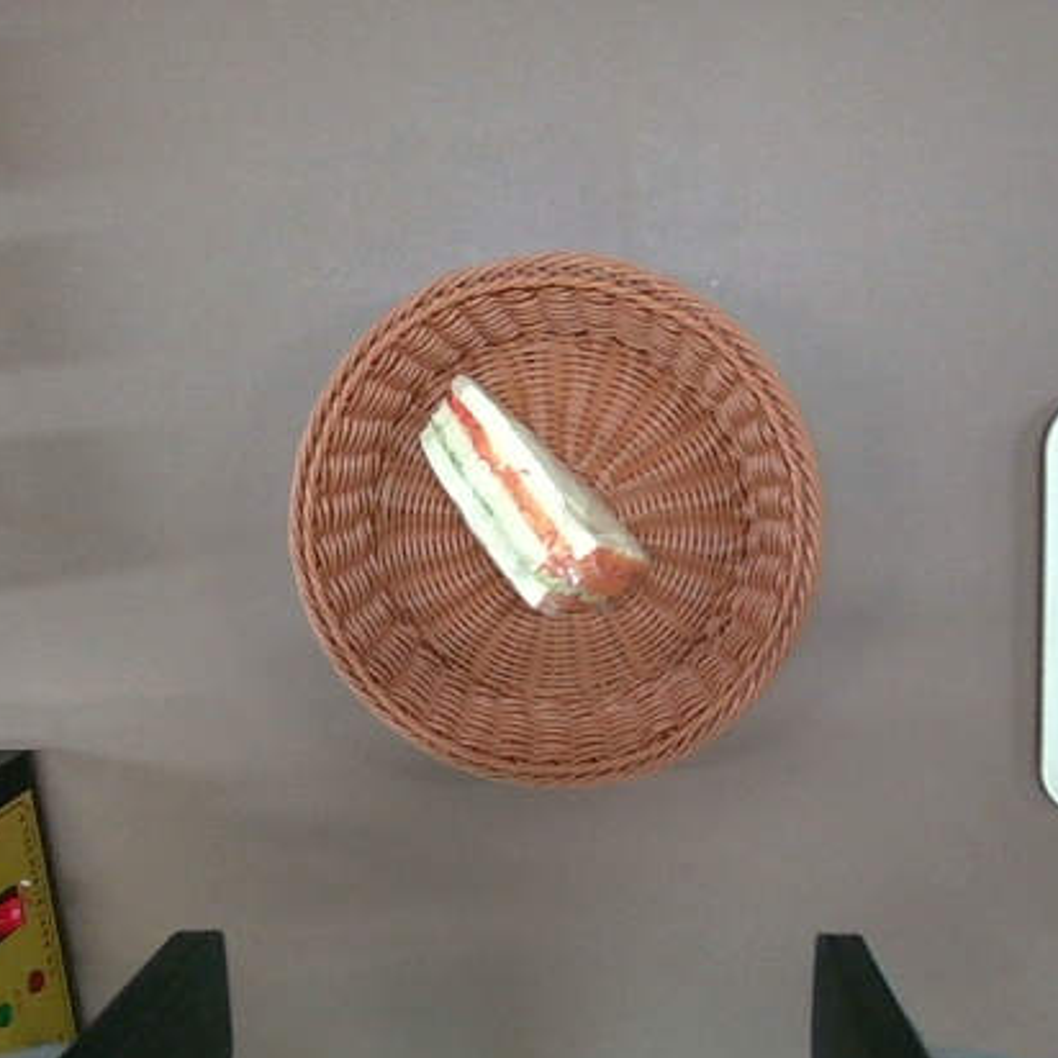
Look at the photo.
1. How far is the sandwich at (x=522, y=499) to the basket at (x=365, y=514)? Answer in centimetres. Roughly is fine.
about 13 centimetres
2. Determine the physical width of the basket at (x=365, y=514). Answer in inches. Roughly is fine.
about 11 inches
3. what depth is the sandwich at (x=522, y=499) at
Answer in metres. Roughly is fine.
about 0.49 metres
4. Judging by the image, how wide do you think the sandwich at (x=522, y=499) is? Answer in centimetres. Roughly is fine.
about 6 centimetres
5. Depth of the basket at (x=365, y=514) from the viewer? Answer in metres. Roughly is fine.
about 0.58 metres
